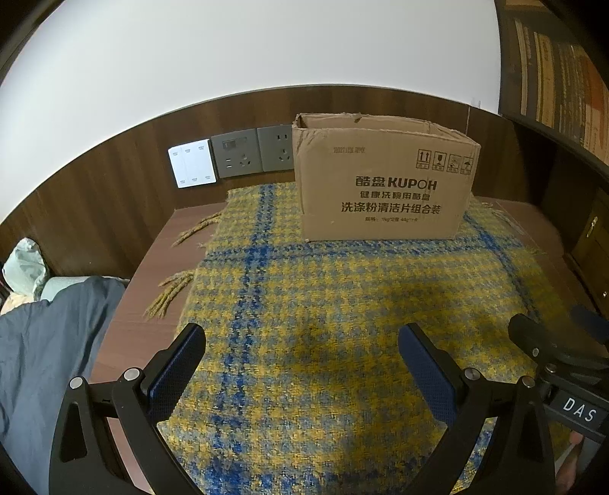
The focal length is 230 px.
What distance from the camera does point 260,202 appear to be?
41.0cm

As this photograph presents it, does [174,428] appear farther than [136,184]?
No

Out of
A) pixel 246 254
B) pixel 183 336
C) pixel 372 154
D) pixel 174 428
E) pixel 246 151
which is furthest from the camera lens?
pixel 246 151

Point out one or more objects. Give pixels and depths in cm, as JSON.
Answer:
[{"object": "brown open-topped cardboard box", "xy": [385, 182], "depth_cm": 24.8}, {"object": "white switch", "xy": [192, 163], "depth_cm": 37.7}, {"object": "brown wooden table", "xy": [160, 259], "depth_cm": 33.3}]

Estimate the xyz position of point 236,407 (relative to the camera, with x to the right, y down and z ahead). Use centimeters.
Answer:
(-5.4, 12.4, 16.1)

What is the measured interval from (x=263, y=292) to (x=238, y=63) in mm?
394

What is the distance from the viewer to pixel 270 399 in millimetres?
167

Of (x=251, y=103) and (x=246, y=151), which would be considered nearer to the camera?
(x=251, y=103)

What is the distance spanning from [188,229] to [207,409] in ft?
1.041

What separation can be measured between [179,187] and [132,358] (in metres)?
0.334

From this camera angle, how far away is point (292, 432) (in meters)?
0.145

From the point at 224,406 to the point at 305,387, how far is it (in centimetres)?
7.1

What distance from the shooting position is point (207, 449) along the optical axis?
12.9cm

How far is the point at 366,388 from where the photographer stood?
16.9 centimetres

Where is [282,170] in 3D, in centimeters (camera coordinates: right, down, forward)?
(-3.4, -16.1, 40.8)

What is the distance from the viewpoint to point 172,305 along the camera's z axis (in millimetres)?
261

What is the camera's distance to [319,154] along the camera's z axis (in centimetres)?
23.1

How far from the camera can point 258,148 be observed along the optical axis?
1.232 ft
